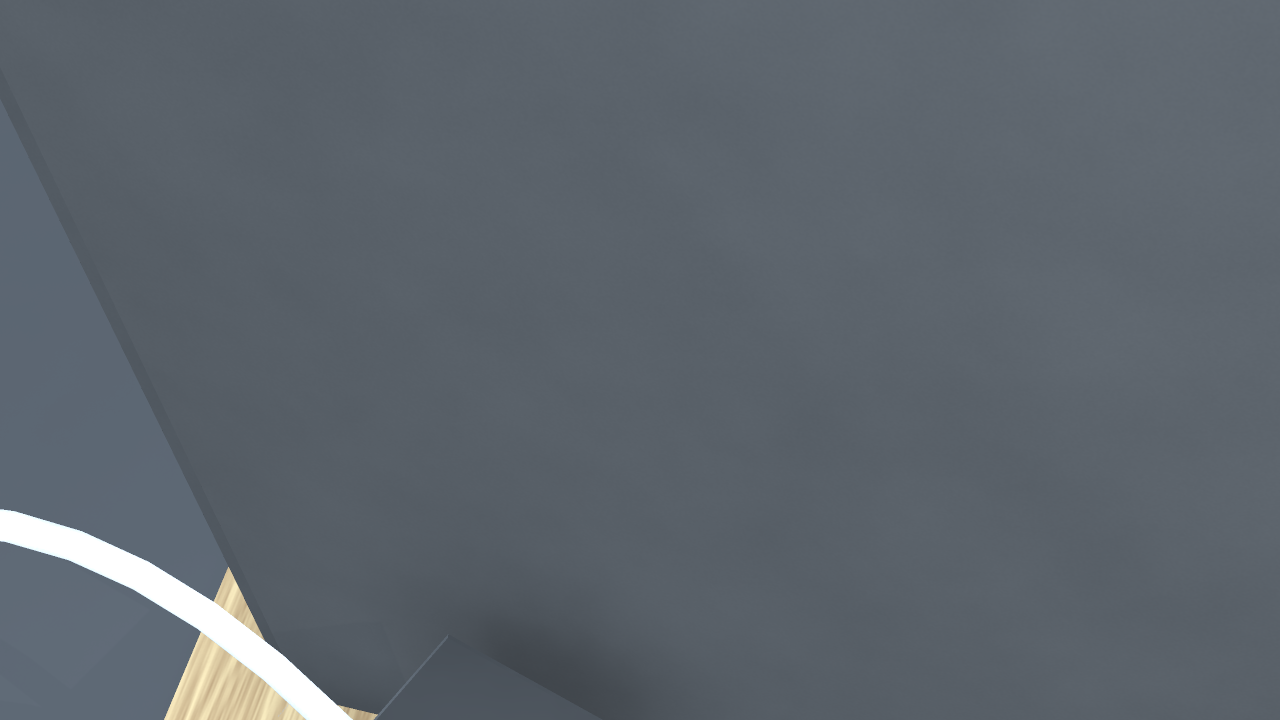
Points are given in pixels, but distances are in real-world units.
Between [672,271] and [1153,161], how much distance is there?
0.11 metres

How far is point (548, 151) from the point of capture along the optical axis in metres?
0.39

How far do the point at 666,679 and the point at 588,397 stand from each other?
12.3 centimetres

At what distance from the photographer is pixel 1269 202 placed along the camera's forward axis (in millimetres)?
336

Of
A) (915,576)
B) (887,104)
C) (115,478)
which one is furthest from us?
(115,478)

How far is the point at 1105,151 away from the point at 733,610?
0.20 metres

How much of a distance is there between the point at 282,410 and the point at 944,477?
183mm

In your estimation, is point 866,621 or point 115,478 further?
point 115,478

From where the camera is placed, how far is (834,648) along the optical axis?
49.3 centimetres

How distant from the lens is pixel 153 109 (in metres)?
0.42

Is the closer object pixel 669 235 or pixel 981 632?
pixel 669 235

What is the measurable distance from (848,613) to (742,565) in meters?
0.03

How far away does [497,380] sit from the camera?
1.492 feet

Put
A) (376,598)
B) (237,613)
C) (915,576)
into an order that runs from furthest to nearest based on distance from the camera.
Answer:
(237,613) > (376,598) > (915,576)

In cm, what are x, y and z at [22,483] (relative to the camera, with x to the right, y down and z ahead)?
(-24.0, 4.8, 71.0)

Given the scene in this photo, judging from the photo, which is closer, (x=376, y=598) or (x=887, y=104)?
(x=887, y=104)

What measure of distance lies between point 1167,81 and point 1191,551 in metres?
0.13

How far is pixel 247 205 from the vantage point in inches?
17.19

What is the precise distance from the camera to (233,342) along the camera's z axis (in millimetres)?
481

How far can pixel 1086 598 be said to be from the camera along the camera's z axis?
44.1 cm

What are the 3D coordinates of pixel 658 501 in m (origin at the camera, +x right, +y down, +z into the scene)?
(0.005, 0.036, 0.470)

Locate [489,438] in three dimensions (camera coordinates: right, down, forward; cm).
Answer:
(-3.9, 2.0, 47.4)

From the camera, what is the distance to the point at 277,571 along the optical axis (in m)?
0.56
